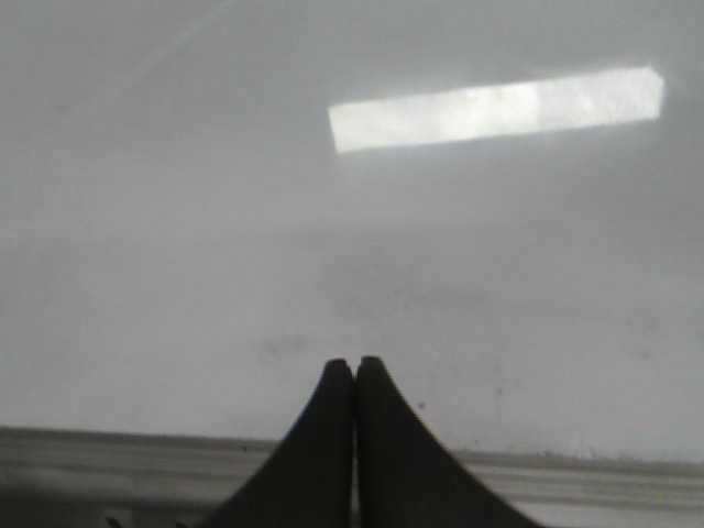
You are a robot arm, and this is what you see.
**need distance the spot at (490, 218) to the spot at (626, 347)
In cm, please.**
Estimated: 5.8 cm.

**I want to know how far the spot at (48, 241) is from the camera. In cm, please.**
Looks like 20.2 cm.

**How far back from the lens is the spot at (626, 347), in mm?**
The camera is 168 mm from the spot at (626, 347).

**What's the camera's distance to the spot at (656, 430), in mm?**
The camera is 160 mm from the spot at (656, 430).

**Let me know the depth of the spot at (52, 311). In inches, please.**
I'd estimate 7.7 in.

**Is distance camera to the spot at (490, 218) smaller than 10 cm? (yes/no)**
no

